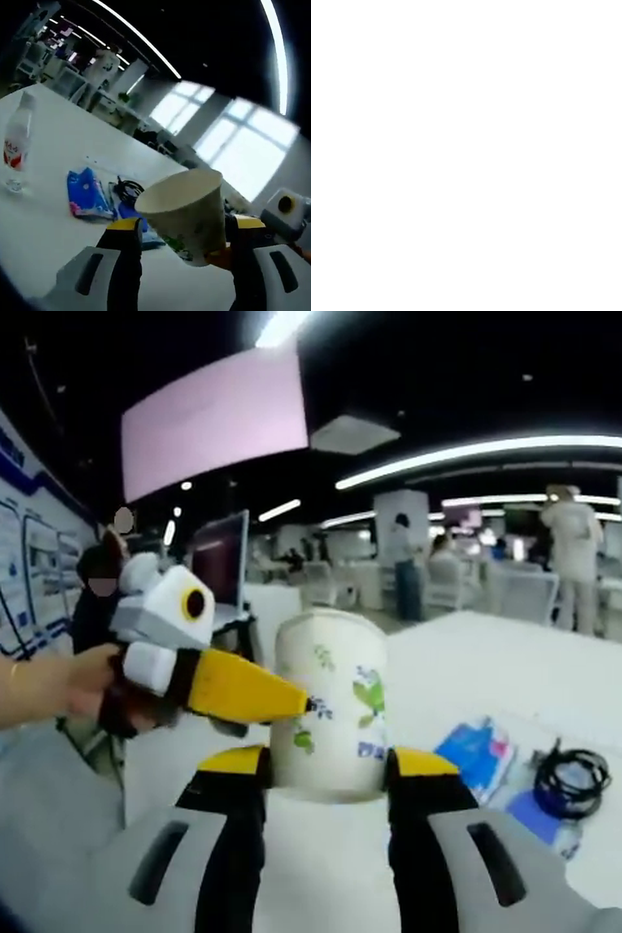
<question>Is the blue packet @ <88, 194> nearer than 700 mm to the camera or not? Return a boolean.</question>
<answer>true</answer>
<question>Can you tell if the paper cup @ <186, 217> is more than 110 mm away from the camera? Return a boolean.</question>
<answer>false</answer>
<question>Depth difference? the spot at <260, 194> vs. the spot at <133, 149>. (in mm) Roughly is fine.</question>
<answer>849 mm</answer>
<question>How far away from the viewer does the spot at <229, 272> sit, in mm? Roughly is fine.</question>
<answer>299 mm</answer>
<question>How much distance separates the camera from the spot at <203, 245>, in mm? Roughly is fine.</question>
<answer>84 mm</answer>
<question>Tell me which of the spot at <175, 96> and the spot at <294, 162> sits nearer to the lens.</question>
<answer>the spot at <294, 162></answer>
